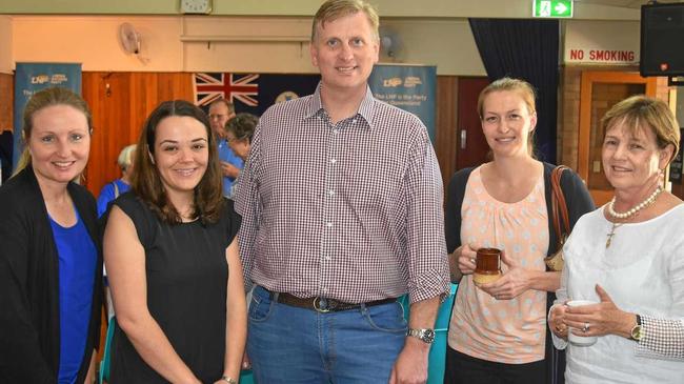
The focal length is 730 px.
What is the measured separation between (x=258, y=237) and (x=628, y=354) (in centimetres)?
114

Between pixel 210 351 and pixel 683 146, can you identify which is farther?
pixel 683 146

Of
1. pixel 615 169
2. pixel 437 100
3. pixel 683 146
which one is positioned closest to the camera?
pixel 615 169

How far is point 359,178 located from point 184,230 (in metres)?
0.53

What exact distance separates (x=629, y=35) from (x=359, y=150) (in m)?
8.46

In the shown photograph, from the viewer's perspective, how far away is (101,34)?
10.9m

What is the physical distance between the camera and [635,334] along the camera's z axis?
1.84 metres

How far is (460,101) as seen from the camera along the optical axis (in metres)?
10.9

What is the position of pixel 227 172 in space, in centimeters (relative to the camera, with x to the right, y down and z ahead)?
(-79, -14, 505)

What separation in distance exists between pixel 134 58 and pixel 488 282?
9581 millimetres

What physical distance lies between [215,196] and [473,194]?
92cm

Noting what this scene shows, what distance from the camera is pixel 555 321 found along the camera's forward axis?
201cm

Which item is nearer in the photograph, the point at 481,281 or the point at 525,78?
the point at 481,281

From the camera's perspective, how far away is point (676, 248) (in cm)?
183

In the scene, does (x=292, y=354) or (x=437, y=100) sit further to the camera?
(x=437, y=100)

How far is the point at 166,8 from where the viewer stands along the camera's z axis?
887cm

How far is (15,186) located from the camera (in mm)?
2078

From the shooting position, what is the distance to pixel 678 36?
6.55m

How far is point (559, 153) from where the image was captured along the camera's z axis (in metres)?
10.0

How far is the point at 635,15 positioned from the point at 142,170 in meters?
8.66

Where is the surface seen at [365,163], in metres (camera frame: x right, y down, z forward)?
(0.07, -0.09, 2.21)

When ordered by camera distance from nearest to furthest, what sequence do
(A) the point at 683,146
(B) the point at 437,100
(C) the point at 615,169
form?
(C) the point at 615,169, (A) the point at 683,146, (B) the point at 437,100

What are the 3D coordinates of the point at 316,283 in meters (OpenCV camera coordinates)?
(-0.08, 0.27, 2.17)
